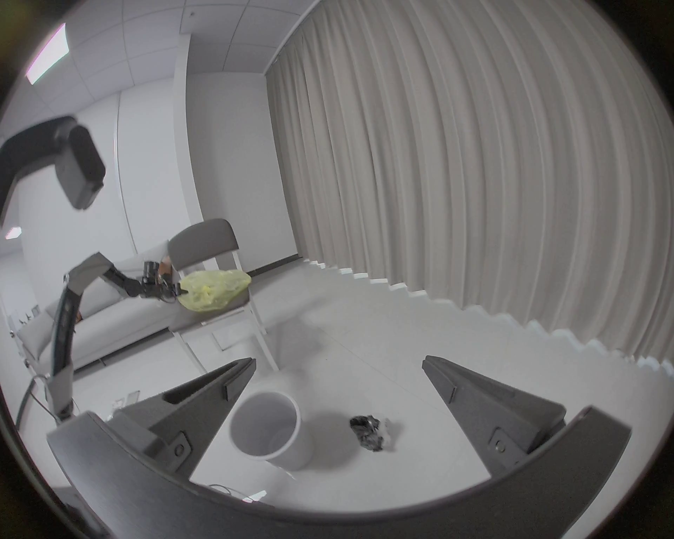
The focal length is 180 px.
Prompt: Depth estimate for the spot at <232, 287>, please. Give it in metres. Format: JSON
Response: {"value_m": 0.73}

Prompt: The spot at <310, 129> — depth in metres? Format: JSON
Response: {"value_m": 1.56}

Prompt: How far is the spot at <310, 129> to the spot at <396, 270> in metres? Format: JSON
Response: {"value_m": 1.64}

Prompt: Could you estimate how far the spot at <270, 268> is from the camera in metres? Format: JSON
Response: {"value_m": 2.49}

